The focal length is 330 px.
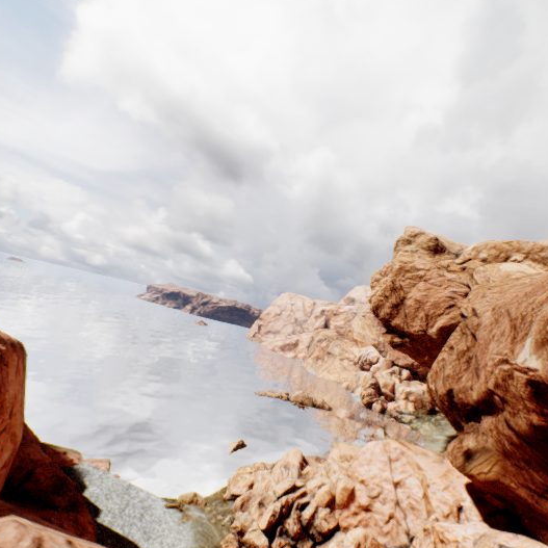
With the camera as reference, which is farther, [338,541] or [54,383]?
[54,383]

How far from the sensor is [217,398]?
203ft

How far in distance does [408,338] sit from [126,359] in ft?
194

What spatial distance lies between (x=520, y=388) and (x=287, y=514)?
2085 cm

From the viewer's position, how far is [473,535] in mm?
18667

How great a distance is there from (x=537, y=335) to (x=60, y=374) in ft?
210

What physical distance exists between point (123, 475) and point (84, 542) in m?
32.4

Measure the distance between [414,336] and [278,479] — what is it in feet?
110

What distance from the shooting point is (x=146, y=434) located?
4172 centimetres

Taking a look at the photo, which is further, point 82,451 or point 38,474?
point 82,451

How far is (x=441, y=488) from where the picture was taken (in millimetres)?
22776

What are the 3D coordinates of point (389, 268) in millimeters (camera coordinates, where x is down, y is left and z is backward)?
(-731, -22166, -62823)

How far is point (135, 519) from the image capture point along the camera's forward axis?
82.2 ft

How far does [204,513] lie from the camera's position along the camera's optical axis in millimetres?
28675

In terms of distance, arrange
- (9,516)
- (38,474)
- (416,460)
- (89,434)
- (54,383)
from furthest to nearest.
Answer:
(54,383) → (89,434) → (416,460) → (38,474) → (9,516)

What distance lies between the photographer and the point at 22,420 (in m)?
20.6

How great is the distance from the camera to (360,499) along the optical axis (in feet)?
85.4

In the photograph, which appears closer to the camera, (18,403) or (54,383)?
(18,403)

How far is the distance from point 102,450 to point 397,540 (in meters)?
30.4

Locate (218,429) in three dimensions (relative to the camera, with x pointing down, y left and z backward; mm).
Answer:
(23071, 7993, -47904)

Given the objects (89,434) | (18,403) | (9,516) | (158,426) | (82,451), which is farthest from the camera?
(158,426)

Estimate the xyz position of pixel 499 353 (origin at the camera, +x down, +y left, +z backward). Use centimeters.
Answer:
(427, -1205, -1703)

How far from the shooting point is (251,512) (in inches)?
1084
